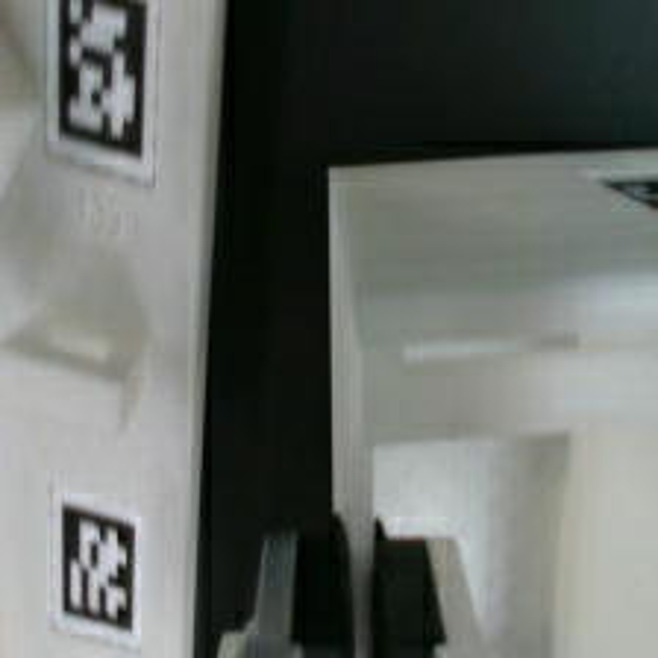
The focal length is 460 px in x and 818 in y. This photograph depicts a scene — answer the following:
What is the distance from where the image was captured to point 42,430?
0.12m

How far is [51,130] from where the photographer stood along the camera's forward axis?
0.359 feet

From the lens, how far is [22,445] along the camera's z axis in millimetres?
124

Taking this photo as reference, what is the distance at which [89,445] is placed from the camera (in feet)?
0.41

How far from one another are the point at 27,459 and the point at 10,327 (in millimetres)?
21

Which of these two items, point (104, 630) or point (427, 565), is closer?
point (427, 565)

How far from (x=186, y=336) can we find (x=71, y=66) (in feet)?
0.14

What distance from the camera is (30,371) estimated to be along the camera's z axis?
0.10m

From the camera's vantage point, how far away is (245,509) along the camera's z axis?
139 mm

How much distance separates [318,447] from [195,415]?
3.5 centimetres

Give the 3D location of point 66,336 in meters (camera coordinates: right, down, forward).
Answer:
(-0.067, 0.002, 0.117)

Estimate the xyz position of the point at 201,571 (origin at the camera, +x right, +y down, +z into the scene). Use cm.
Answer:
(-4.0, 4.2, 14.1)

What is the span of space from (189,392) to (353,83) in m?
0.06

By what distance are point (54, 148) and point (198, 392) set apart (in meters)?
0.05

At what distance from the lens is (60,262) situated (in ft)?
0.38

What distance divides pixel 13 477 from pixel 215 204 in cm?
7.0

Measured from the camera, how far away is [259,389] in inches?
5.22

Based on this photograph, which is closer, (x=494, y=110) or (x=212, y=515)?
(x=494, y=110)

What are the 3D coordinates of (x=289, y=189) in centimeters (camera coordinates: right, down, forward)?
(-1.2, -2.0, 12.3)

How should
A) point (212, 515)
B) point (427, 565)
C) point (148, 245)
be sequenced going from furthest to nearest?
point (212, 515)
point (148, 245)
point (427, 565)

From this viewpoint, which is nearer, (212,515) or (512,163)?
(512,163)

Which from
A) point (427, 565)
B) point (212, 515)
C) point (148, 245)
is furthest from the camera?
point (212, 515)

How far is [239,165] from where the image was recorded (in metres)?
0.12
